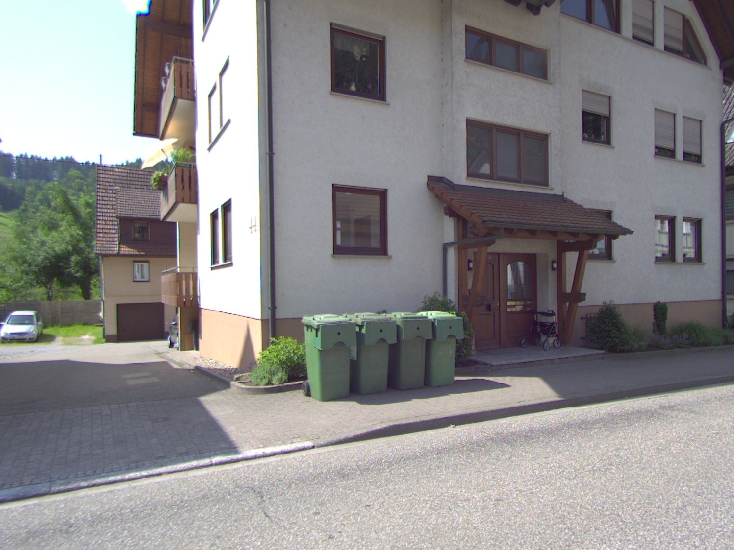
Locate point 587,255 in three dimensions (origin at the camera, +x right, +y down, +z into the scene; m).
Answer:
(5.49, -0.47, 12.00)

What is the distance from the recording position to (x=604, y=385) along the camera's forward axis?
726cm

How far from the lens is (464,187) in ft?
31.8

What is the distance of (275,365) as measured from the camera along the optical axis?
23.6ft

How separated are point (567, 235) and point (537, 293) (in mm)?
1580

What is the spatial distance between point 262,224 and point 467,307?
4.14m

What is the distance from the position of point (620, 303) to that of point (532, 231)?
16.4ft

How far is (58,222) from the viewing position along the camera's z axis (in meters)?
41.0

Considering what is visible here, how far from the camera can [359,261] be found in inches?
353

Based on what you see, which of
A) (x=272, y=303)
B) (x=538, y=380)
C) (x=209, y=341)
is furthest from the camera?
(x=209, y=341)

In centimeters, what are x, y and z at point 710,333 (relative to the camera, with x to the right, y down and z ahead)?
(900, 147, 1262)

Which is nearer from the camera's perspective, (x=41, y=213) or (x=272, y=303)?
(x=272, y=303)

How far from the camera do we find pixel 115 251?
3038 cm

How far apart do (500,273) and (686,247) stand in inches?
318

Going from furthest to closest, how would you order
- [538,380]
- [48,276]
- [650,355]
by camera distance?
[48,276] → [650,355] → [538,380]

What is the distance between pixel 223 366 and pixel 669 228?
12.6 metres

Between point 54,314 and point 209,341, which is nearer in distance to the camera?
point 209,341

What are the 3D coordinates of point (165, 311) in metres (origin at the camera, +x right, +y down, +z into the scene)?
(-13.51, 2.33, 32.38)

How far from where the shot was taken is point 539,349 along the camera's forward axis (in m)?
9.67

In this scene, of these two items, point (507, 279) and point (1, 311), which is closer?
point (507, 279)

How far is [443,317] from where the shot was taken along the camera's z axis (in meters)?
7.16

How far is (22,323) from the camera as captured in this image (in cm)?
2849

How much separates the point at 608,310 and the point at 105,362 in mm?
12311
